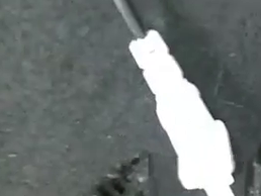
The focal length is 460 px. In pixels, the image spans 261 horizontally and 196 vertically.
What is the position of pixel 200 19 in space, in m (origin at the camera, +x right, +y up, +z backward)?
(0.018, 0.021, -0.120)

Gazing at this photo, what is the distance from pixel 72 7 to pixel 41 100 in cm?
2.9

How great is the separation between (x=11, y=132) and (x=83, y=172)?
0.02m

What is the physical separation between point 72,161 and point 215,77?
0.05m

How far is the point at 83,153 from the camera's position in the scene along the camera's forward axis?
0.467 ft

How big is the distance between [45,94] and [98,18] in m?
0.03

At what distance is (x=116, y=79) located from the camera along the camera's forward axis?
131mm

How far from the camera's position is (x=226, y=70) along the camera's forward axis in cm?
12.4

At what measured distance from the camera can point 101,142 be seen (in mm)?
140

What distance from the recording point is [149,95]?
5.17 inches

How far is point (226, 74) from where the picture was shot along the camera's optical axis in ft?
0.41

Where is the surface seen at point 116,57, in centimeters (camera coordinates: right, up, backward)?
(-0.4, 1.1, -12.8)

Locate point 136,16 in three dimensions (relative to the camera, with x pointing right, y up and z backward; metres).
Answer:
(0.001, 0.021, -0.122)

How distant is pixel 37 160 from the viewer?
0.15 m

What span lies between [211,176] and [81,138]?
0.04m

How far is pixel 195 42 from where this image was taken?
123mm

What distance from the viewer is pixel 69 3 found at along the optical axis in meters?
0.12
